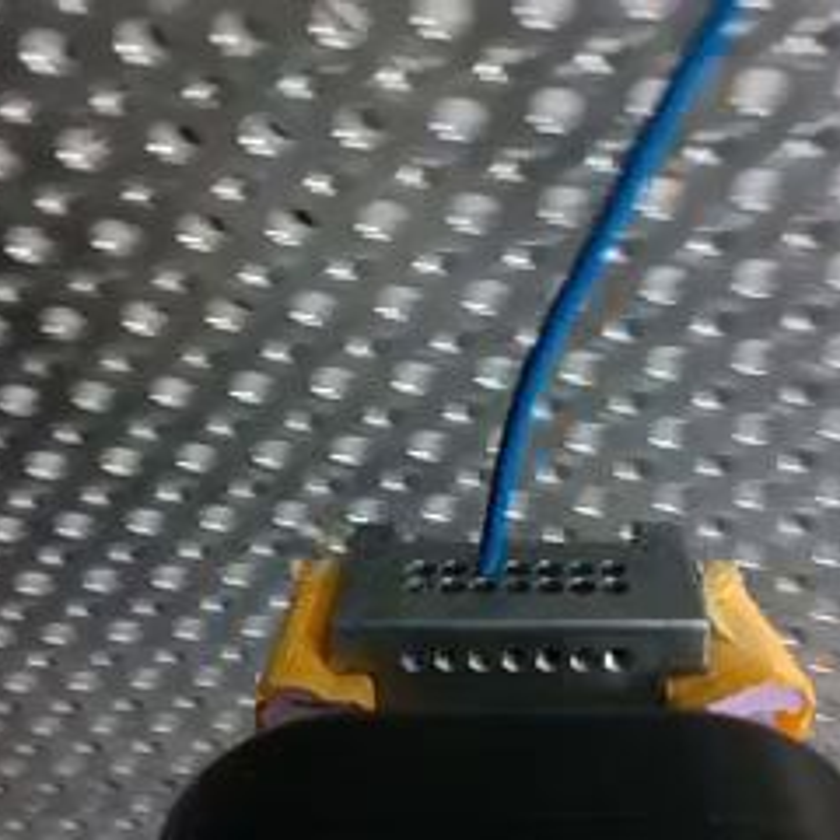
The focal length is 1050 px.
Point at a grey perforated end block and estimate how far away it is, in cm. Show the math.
Pixel: (561, 635)
Endpoints: (334, 617), (705, 617)
Span in the image = 705 - 334 = 371 px
Physical span ~ 4.0 cm
Depth = focal length * physical span / span in the image = 1050 * 4.0 / 371 = 11.3 cm
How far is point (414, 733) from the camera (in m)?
0.08
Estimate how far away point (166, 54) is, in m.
0.21
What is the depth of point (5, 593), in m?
0.30
